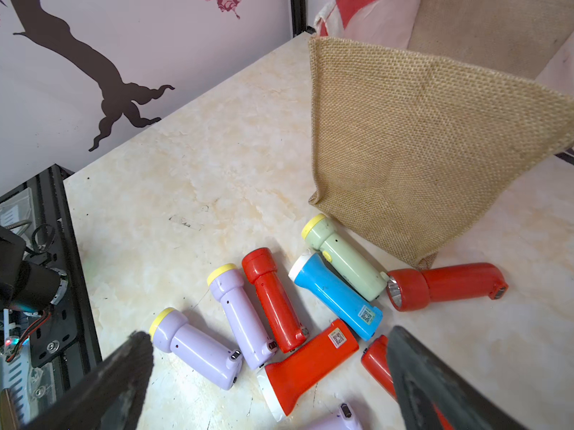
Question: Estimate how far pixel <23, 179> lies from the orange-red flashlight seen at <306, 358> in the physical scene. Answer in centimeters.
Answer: around 70.1 centimeters

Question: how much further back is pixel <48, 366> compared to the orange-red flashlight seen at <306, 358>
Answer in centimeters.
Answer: around 4.6 centimeters

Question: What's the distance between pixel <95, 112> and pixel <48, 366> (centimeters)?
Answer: around 47.2 centimeters

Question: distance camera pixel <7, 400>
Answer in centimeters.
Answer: around 30.5 centimeters

